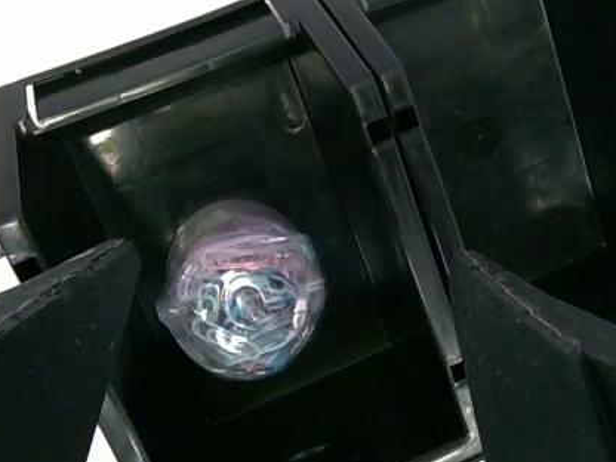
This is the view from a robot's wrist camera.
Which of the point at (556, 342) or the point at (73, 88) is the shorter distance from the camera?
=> The point at (556, 342)
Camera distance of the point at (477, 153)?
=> 26.8 cm
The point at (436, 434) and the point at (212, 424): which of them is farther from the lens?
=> The point at (212, 424)
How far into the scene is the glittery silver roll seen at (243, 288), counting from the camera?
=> 21.3 cm
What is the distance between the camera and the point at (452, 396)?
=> 20.7 cm
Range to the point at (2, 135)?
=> 18.4 cm
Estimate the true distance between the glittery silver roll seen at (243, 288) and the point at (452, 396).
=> 8.3 cm
